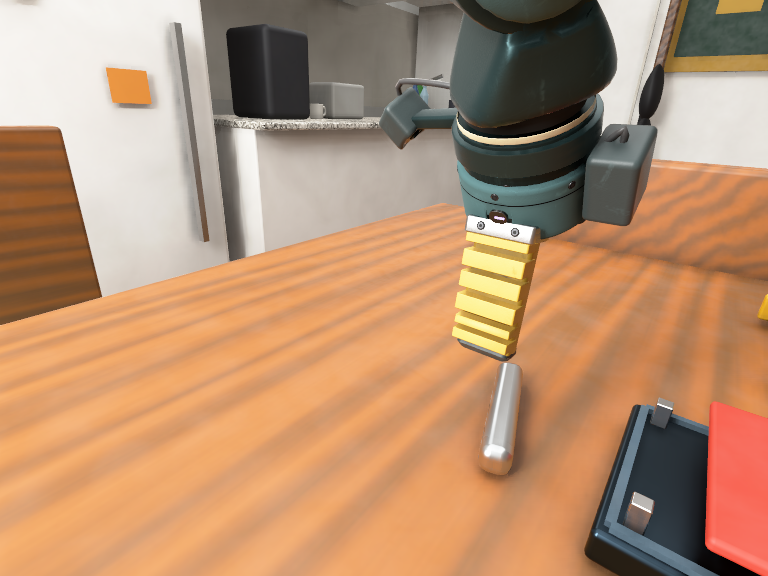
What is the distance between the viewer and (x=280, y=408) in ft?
1.099

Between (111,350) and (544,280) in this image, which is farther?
(544,280)

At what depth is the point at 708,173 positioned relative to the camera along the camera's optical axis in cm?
65.5

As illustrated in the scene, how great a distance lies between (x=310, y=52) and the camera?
2776mm

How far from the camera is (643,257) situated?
737 mm

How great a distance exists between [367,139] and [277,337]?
6.388 feet

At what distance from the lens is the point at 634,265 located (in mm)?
695

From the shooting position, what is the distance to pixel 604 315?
0.515m

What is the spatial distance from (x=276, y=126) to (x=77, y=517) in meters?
1.626

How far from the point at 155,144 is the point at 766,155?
3.224 metres

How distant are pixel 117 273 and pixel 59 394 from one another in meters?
1.344

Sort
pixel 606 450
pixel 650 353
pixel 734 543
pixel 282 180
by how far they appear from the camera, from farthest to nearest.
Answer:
pixel 282 180 → pixel 650 353 → pixel 606 450 → pixel 734 543

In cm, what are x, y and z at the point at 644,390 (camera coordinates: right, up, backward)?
(23.3, -9.2, -37.5)

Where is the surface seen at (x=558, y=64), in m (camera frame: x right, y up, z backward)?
(0.066, 0.085, -0.159)

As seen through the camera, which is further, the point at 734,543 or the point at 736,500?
the point at 736,500

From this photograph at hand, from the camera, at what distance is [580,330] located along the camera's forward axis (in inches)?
18.75

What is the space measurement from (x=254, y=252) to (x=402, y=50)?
2.529 m

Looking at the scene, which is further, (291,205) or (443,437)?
(291,205)

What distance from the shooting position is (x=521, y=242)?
21.1cm

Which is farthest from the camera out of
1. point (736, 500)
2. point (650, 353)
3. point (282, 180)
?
point (282, 180)

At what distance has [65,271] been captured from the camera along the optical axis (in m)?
1.027

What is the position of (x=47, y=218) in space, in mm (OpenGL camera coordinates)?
(-777, 161, -971)

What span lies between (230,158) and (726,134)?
9.401ft
